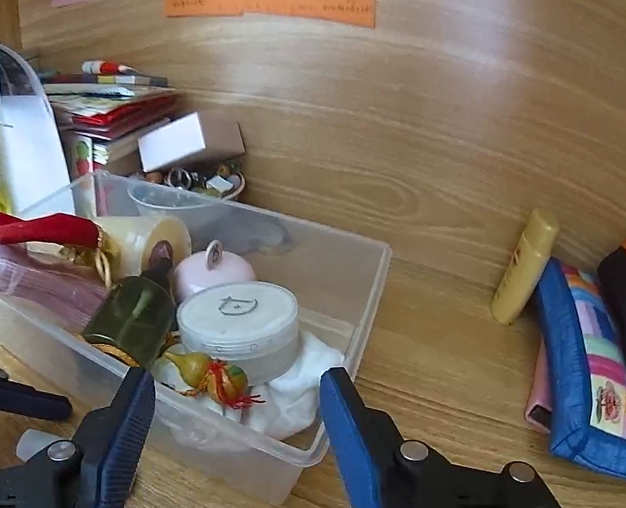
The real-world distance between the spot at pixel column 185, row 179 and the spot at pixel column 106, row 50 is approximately 20.8 centimetres.
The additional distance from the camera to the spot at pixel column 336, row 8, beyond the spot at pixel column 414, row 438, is 6.4 centimetres.
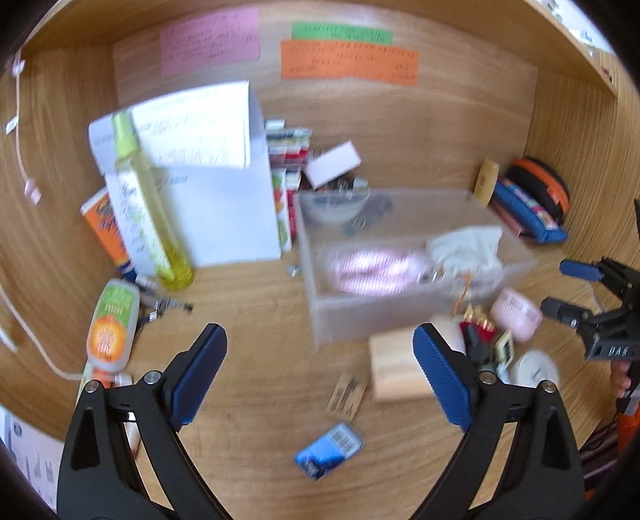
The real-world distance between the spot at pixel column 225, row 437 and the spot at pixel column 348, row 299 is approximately 15.4 centimetres.
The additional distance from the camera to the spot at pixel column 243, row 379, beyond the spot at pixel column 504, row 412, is 14.8 centimetres.
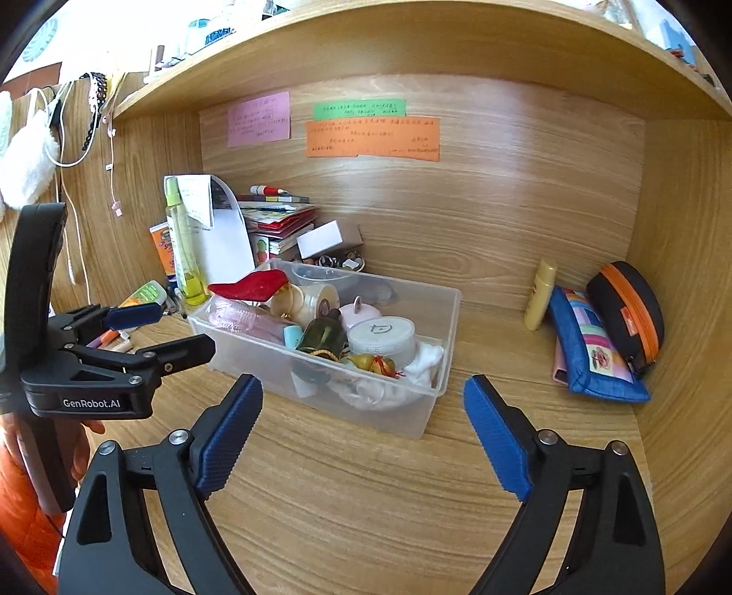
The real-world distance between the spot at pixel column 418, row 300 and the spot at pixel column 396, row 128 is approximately 24.2 centimetres.
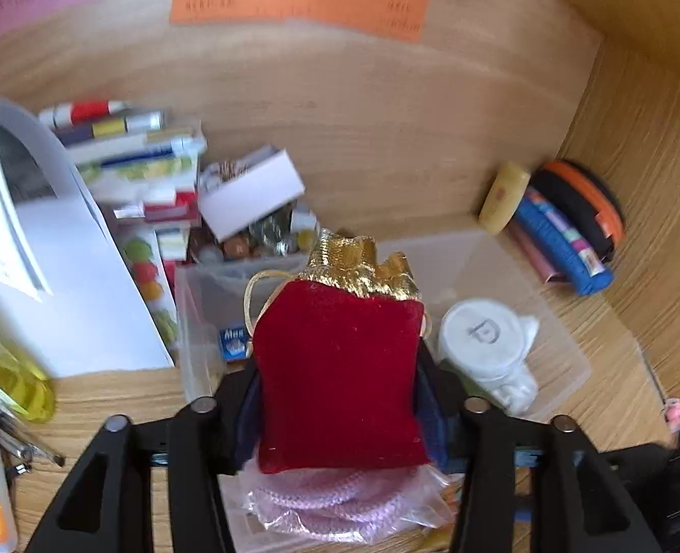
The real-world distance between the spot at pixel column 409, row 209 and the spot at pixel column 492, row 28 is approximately 24.0 centimetres.
